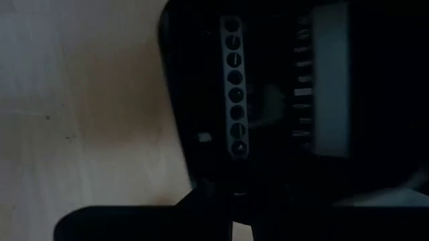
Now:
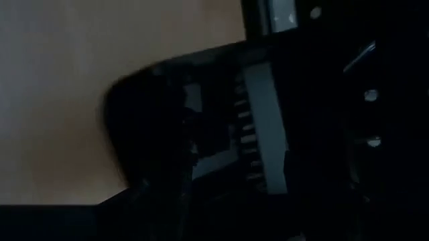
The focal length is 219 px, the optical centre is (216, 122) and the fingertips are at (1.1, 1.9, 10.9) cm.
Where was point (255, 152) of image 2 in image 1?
[308, 108]
